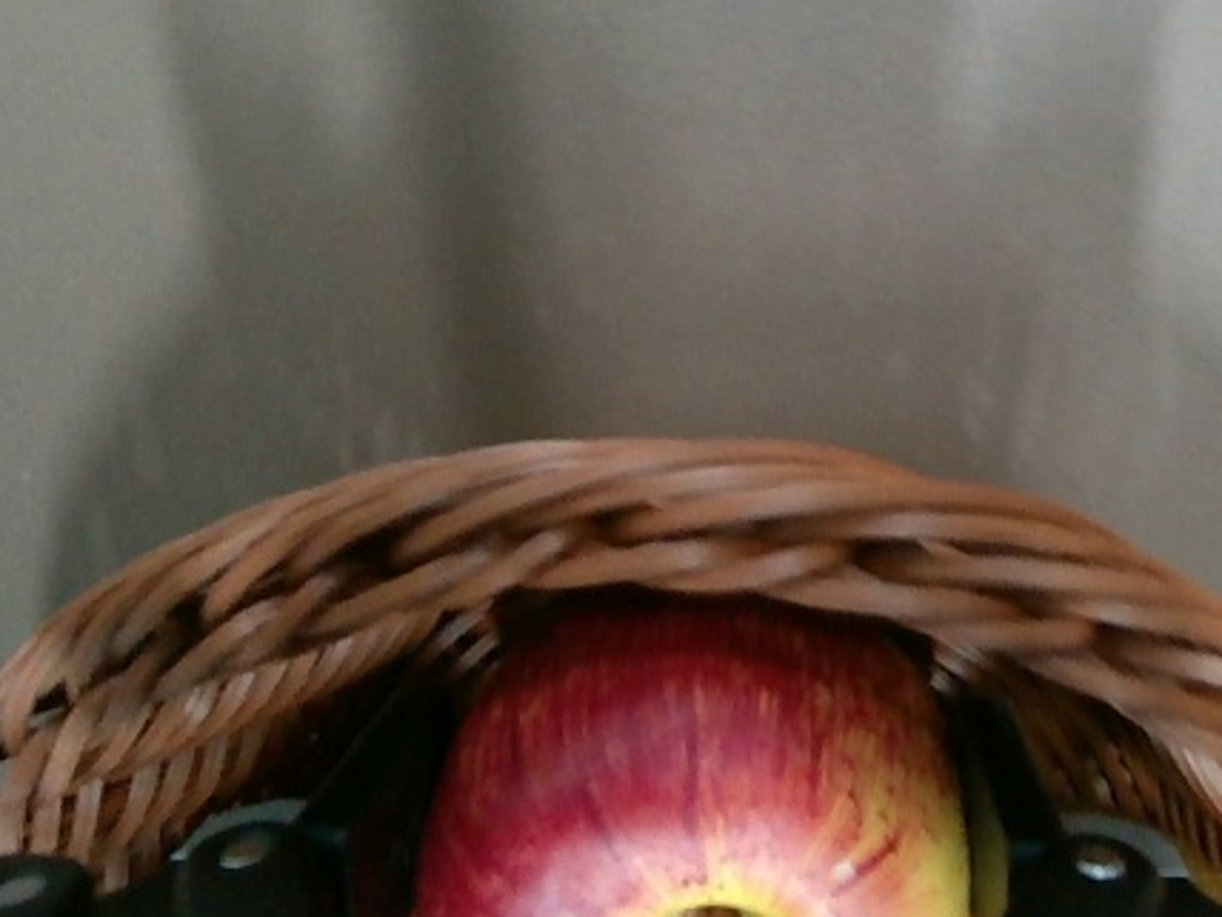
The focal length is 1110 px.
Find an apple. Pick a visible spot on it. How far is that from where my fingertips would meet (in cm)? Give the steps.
Where the fingertips would meet: pixel (704, 779), depth ≈ 16.4 cm
Apple: pixel (698, 812), depth ≈ 11.8 cm
Forward = object depth - fingertip depth = 11.8 - 16.4 = -4.6 cm
Right of the fingertips ≈ 0.2 cm
Down from the fingertips ≈ -1.4 cm
Total distance = √(forward² + right² + down²) = √((-4.6)² + 0.2² + (-1.4)²) = 4.8 cm
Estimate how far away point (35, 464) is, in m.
0.19
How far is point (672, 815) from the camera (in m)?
0.12
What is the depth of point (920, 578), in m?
0.12
